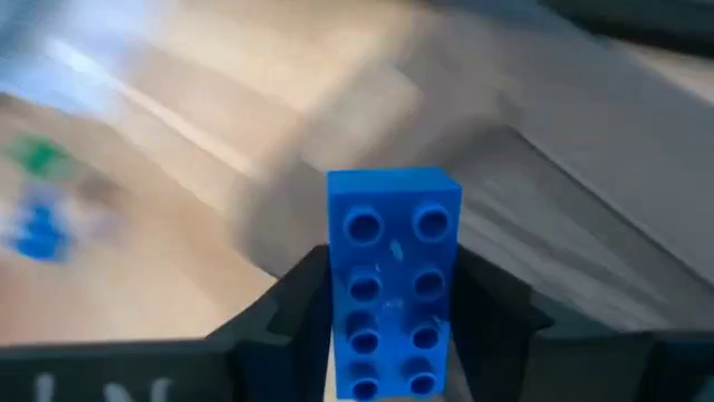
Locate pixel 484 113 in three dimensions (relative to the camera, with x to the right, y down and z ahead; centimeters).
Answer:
(7.1, -4.6, 19.5)

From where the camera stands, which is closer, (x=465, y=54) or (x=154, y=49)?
(x=465, y=54)

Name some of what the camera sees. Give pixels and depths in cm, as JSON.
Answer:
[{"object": "blue block", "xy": [393, 279], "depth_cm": 8.8}]

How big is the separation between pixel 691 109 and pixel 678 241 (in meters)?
0.060

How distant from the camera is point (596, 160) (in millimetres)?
167

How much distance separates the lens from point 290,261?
216mm

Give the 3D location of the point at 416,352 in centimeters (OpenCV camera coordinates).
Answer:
(1.6, 4.1, 9.5)

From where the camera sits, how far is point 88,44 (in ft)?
1.114

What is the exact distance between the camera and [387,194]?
82mm

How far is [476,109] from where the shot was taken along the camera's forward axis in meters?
0.197

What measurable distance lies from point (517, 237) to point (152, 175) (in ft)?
0.857

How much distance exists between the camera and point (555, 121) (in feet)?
0.591

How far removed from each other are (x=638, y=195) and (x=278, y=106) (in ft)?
0.692

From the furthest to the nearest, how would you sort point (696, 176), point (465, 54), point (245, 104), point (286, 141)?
point (245, 104), point (286, 141), point (465, 54), point (696, 176)

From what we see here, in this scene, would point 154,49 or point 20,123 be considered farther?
point 20,123

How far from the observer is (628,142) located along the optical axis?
163 mm

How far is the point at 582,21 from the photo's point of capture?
18.7 cm

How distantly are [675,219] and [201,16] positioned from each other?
351 millimetres
